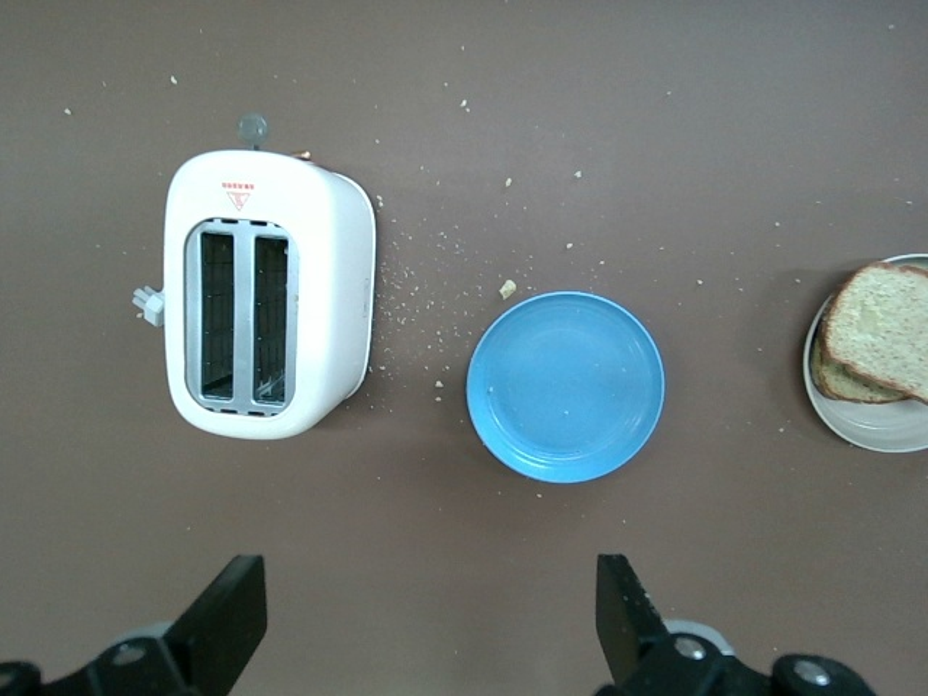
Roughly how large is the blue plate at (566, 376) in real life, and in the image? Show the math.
Real span ≈ 19.7 cm
Edge pixels: (467, 387), (663, 387)
Span in pixels = 663 − 467 = 196 px
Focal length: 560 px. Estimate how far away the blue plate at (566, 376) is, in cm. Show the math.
Depth = focal length × real span / span in pixels = 560 × 19.7 / 196 = 56.3 cm
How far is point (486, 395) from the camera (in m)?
0.587
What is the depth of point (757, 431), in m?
0.592
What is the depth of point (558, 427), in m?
0.593
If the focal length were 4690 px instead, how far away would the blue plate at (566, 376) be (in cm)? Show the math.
Depth = focal length × real span / span in pixels = 4690 × 19.7 / 196 = 471.4 cm
